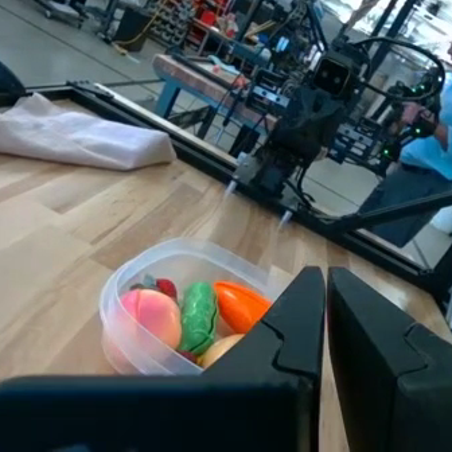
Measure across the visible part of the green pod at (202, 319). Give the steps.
Real size ≈ 2.6 cm
Endpoints: (182, 318), (216, 320)
Apparent size = √((216 - 182)² + (320 - 318)²) = 34 px
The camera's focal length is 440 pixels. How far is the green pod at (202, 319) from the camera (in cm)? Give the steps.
Depth = focal length × real size / apparent size = 440 × 2.6 / 34 = 33.6 cm
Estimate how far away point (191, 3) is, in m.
4.128
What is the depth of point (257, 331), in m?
0.071
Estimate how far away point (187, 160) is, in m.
0.747
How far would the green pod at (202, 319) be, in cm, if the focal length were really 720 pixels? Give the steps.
Depth = focal length × real size / apparent size = 720 × 2.6 / 34 = 55.1 cm
